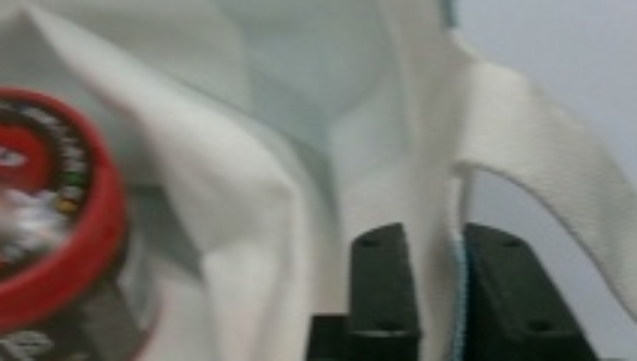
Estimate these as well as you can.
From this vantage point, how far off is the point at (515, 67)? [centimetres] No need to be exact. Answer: I'd say 30 centimetres.
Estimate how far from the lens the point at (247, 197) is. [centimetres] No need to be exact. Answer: Approximately 19 centimetres.
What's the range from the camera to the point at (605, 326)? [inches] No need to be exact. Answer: 9 inches from the camera.
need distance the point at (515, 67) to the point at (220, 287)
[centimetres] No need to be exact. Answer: I get 18 centimetres.
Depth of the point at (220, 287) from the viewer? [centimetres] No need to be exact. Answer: That's 20 centimetres.
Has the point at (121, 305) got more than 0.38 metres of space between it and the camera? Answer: No
